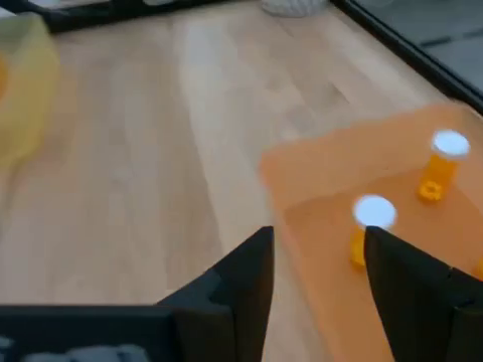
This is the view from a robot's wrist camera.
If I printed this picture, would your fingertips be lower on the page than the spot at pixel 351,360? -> no
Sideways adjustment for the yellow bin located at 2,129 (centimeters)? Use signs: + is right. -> -29.7
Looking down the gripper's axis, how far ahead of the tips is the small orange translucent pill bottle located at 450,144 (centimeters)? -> 14.4
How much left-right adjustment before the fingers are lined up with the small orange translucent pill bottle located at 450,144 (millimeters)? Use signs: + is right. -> 112
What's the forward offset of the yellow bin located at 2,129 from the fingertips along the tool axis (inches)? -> 8.9
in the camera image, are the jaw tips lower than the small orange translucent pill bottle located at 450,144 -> yes
